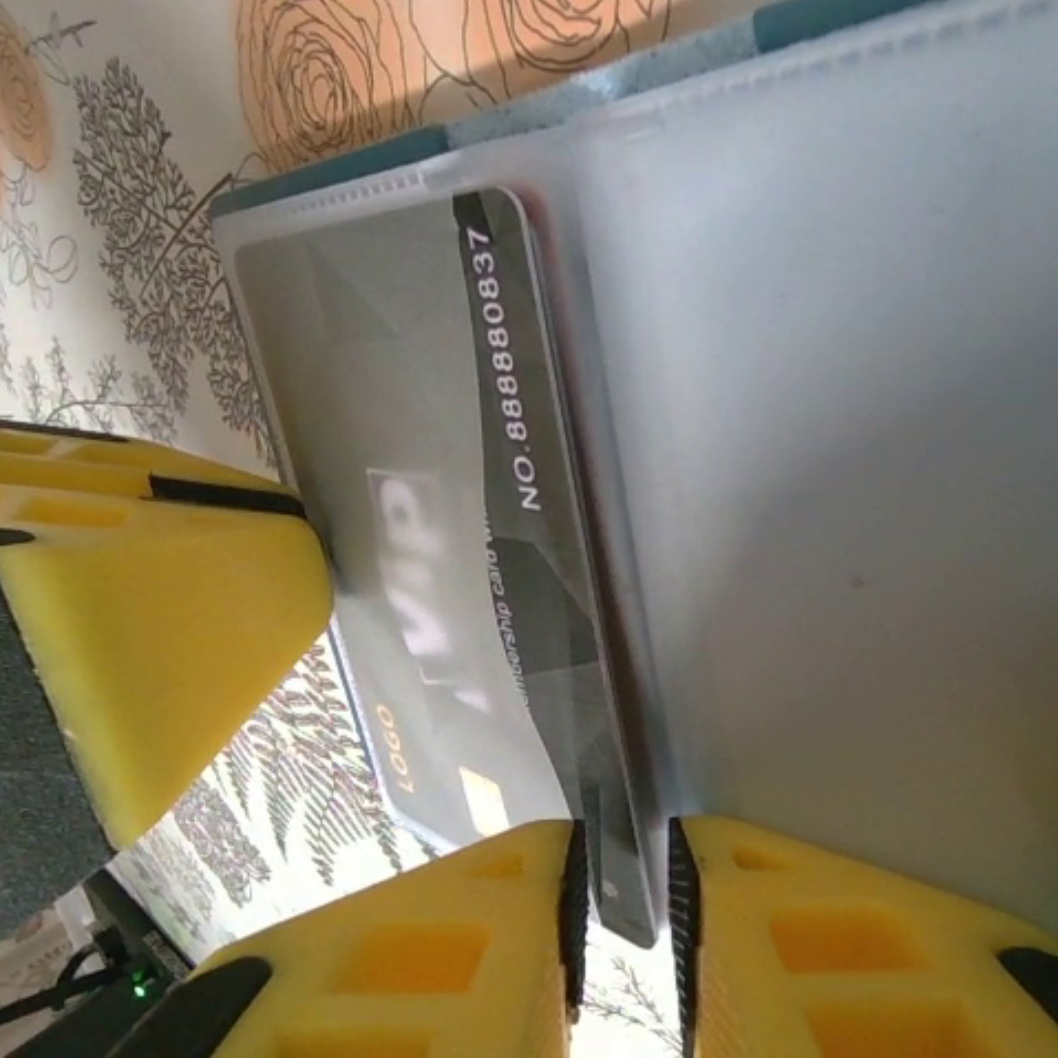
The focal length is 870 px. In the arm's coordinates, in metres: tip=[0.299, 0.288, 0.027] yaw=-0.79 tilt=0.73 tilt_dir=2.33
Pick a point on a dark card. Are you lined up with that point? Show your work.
Dark card: at (526, 396)
Going straight down, the gripper lands at: (629, 855)
Gap right in the picture ≈ -0.010 m
Gap up in the picture ≈ 0.049 m
Picture right, in the arm's axes = (cos(yaw), sin(yaw)) = (cos(-0.79), sin(-0.79)) = (0.704, -0.710)
Picture up, in the arm's axes = (-sin(yaw), cos(yaw)) = (0.710, 0.704)
Move = gap right * picture right + gap up * picture up = -0.010 * (0.704, -0.710) + 0.049 * (0.710, 0.704) = (0.028, 0.042) m
Target = tip + move = (0.299, 0.288) + (0.028, 0.042) = (0.327, 0.330) m
Length of the move = sqrt(0.028^2 + 0.042^2) = 0.050 m
Lined up (within 0.02 m)? 0.050 >= 0.02, so no
